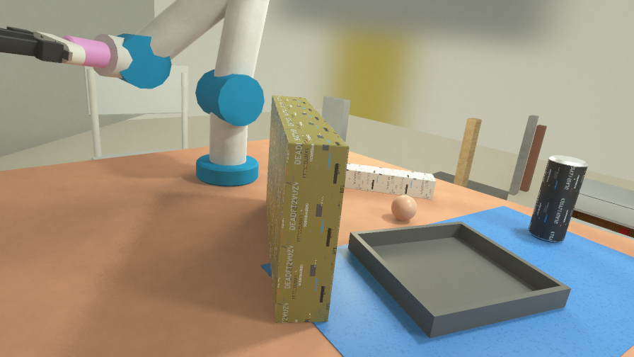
The estimated depth of the ball at (x=404, y=207) from the camera is 639 millimetres.
The estimated depth of the spot at (x=632, y=203) from the camera is 1790 millimetres.
The estimated depth of the tray at (x=454, y=276) from the camera is 498 millimetres.
The estimated depth of the box at (x=390, y=180) from the camera is 776 millimetres.
The estimated depth of the spot at (x=298, y=115) from the camera is 468 millimetres.
The estimated depth of the can at (x=557, y=197) from the camera is 607 millimetres.
From where the picture was taken, the spot at (x=252, y=148) is about 1020 millimetres away.
Checking the spot at (x=376, y=162) against the spot at (x=392, y=171), the one with less depth is the spot at (x=392, y=171).
